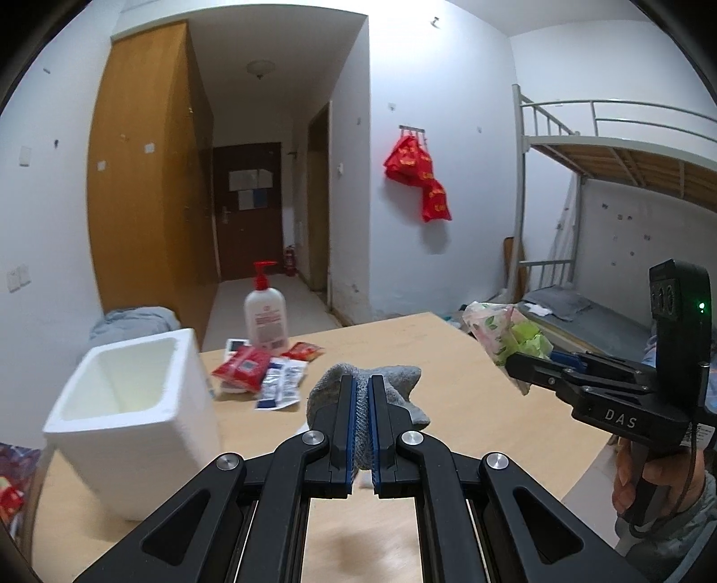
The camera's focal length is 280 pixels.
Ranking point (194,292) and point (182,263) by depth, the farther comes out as point (194,292).
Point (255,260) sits 394 cm from the camera.
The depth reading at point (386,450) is 8 cm.
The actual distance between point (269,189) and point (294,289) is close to 164 cm.
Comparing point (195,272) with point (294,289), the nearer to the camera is point (195,272).
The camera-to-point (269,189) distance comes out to 363 cm.
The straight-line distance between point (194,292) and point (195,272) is 19 cm.
